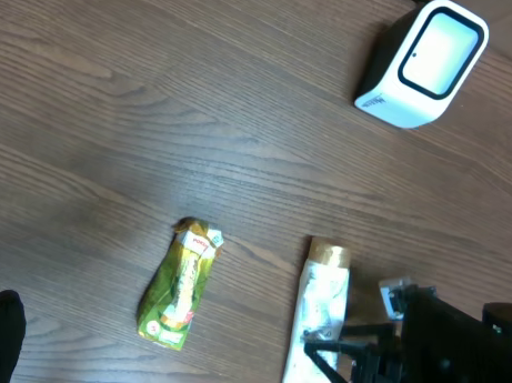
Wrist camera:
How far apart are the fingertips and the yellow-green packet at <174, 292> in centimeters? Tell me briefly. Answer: 29.6 cm, roughly.
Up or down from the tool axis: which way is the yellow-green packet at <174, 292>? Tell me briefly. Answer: Shift down.
